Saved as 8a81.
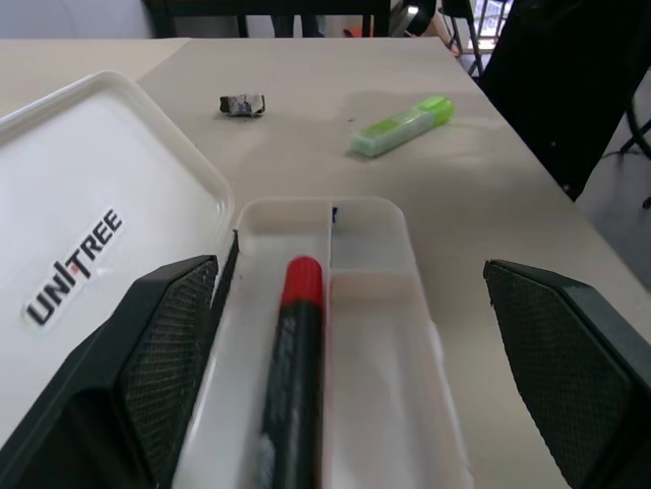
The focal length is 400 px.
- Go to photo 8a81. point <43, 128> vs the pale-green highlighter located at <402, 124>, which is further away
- The pale-green highlighter located at <402, 124>
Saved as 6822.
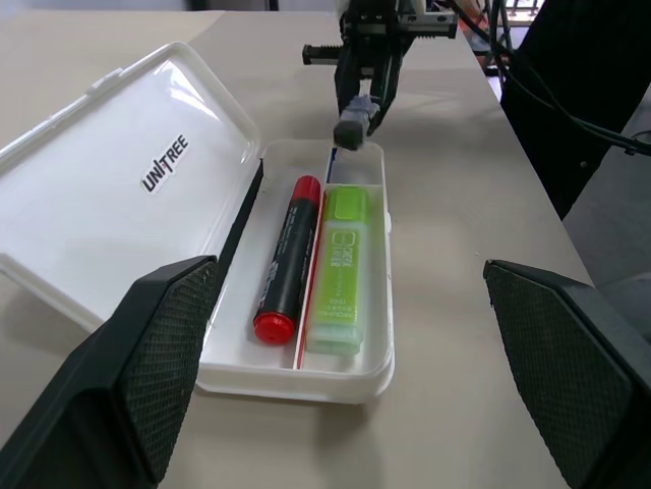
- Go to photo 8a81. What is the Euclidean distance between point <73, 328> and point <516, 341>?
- Roughly 4.4 inches
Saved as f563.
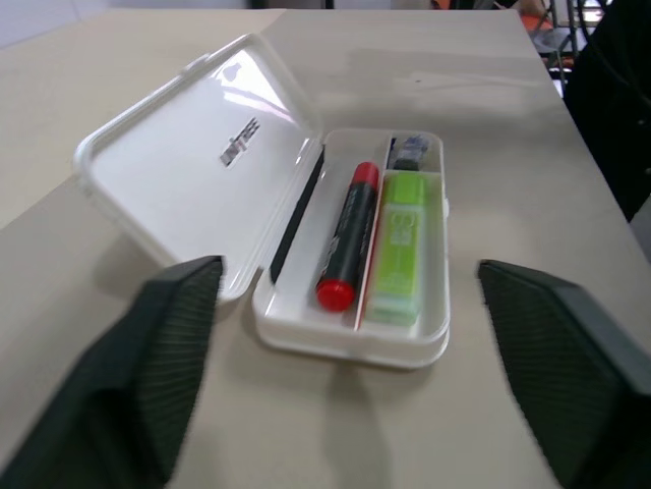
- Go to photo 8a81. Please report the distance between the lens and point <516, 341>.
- Roughly 3.4 inches
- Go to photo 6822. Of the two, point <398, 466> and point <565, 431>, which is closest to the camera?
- Point <565, 431>
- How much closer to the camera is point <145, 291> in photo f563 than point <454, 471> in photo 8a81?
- 1.5 inches
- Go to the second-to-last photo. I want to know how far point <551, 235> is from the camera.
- Roughly 8.6 inches
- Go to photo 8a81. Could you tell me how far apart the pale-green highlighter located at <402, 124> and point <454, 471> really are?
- Roughly 9.7 inches
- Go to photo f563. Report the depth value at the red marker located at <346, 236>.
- Roughly 7.6 inches
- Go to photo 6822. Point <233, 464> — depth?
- Roughly 5.2 inches
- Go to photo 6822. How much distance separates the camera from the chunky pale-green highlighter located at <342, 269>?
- Roughly 7.1 inches
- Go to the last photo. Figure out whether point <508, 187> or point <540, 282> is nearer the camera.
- Point <540, 282>
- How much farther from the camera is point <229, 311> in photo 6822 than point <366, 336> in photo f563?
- 1.3 inches
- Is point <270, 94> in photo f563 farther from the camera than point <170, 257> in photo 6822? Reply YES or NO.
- YES
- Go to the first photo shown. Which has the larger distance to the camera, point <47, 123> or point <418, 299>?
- Point <418, 299>
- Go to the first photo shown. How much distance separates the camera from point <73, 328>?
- Roughly 4.2 inches
